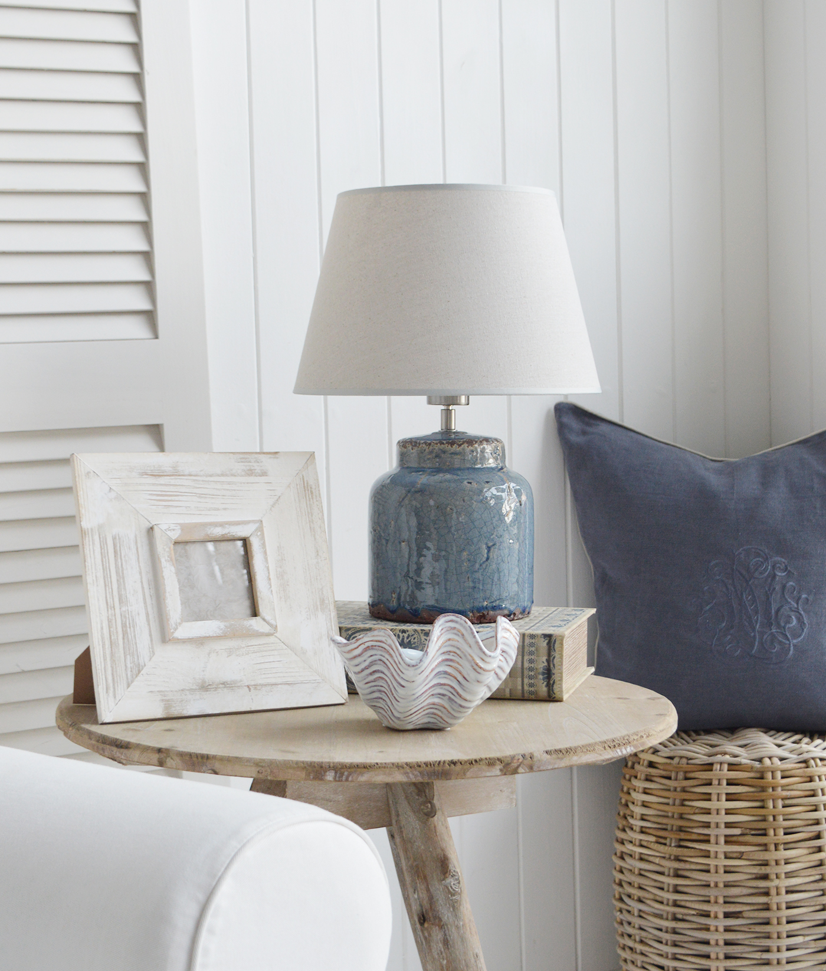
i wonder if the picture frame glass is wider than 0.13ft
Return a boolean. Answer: true
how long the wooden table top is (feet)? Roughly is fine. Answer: 2ft
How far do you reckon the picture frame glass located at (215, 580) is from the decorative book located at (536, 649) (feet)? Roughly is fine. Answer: 1ft
